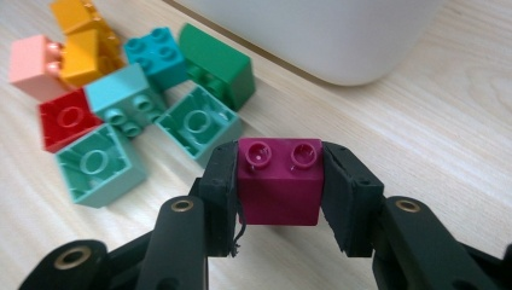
the green brick located at [219, 69] maximum length: 51 mm
width across the green brick located at [219, 69]: 25 mm
range to the magenta brick located at [279, 162]: 94 mm
